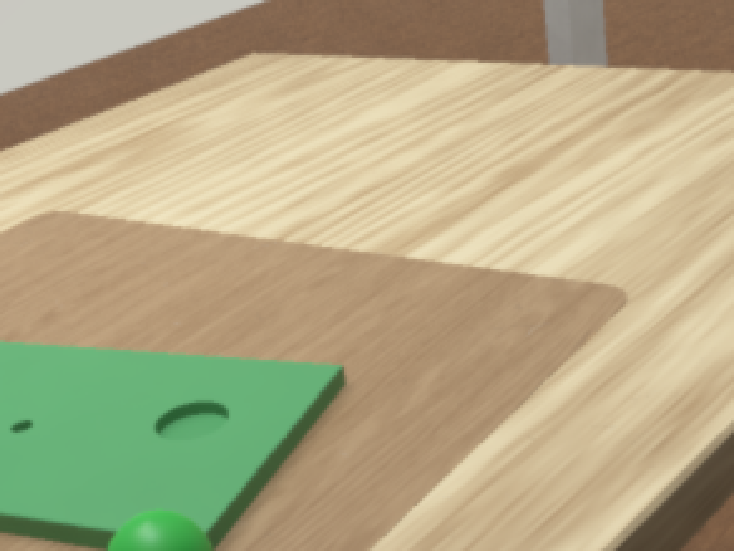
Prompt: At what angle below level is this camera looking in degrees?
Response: 23

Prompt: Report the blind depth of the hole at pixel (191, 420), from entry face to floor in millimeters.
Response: 6

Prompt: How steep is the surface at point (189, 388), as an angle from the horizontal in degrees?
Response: 1

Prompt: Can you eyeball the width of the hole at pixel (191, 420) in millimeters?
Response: 30

